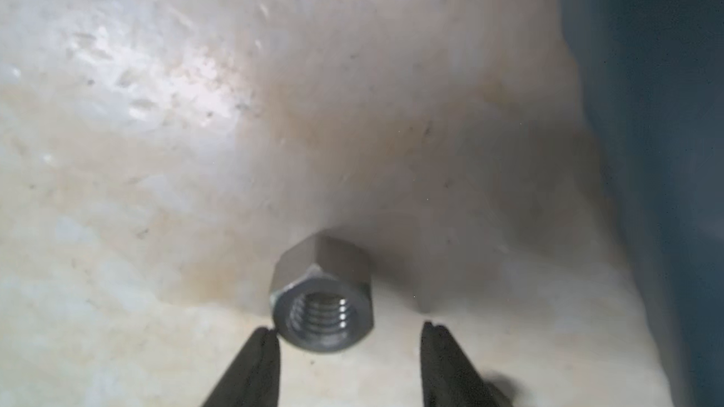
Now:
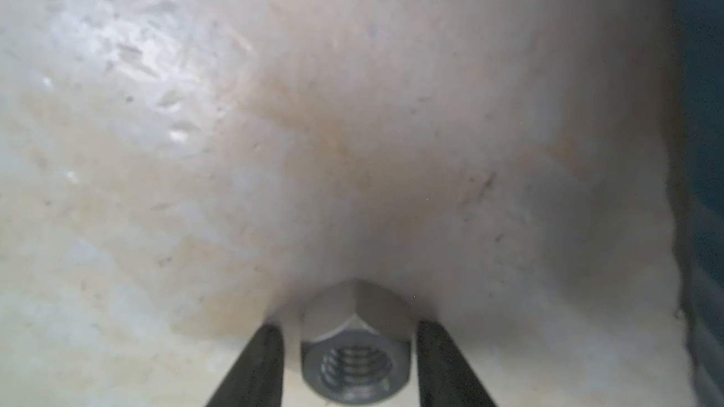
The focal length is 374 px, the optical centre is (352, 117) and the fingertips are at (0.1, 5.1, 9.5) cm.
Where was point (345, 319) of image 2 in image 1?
[307, 268]
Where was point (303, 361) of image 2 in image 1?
[274, 314]
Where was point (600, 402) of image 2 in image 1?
[574, 343]
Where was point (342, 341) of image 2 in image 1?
[306, 289]
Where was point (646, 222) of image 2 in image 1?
[583, 154]
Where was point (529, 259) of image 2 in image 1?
[479, 203]
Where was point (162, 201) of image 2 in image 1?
[133, 176]
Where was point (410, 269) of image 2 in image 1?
[369, 223]
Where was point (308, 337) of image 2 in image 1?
[276, 290]
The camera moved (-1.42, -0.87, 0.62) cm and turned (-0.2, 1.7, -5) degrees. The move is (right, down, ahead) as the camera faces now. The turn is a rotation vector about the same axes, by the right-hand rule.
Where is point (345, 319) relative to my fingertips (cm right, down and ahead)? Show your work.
Same point in image 1: (307, 268)
Lens distortion: small
With the camera's turn undone = (307, 268) rotated by (0.2, -1.7, 5) degrees = (283, 262)
Shift in x = 283 − 345 = -62 px
Pixels from centre = 283 − 352 = -69 px
Depth = (focal length × move right − pixels from centre × move ahead) ÷ shift = (374 × (-1.42) − (-69) × 0.62) ÷ (-62) = (-531.08 − (-42.78)) ÷ (-62) = -488.3 ÷ (-62) = 7.9 cm
Right of the camera ≈ -0.1 cm
Down from the camera ≈ 3.9 cm
From the fingertips = (right, down, depth) − fingertips = (-0.1, 3.9, 7.9) − (0.1, 5.1, 9.5) = (-0.2, -1.2, -1.6) cm
Between the fingers? maybe
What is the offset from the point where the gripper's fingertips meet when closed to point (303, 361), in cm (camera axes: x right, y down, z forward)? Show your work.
Same point in image 1: (274, 314)
Lens distortion: small
With the camera's turn undone = (274, 314) rotated by (0.2, -1.7, 5) degrees = (246, 306)
Shift in x = 246 − 303 = -57 px
Pixels from centre = 246 − 352 = -106 px
Depth = (focal length × move right − pixels from centre × move ahead) ÷ shift = (374 × (-1.42) − (-106) × 0.62) ÷ (-57) = (-531.08 − (-65.72)) ÷ (-57) = -465.36 ÷ (-57) = 8.2 cm
Right of the camera ≈ -1.1 cm
Down from the camera ≈ 5.0 cm
From the fingertips = (right, down, depth) − fingertips = (-1.1, 5.0, 8.2) − (0.1, 5.1, 9.5) = (-1.2, -0.1, -1.3) cm
Between the fingers? yes
